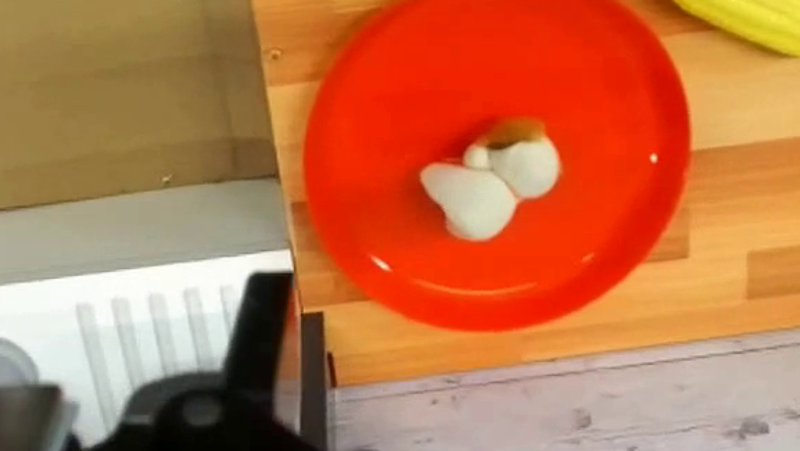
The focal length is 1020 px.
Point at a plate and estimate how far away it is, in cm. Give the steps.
Position in the image: (499, 46)
Edges: (304, 149), (688, 149)
Size in the image = 688 - 304 = 384 px
Real size ~ 19.0 cm
Depth = focal length * real size / size in the image = 1020 * 19.0 / 384 = 50.5 cm
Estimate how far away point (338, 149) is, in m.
0.50
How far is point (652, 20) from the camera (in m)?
0.49
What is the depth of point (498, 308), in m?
0.53
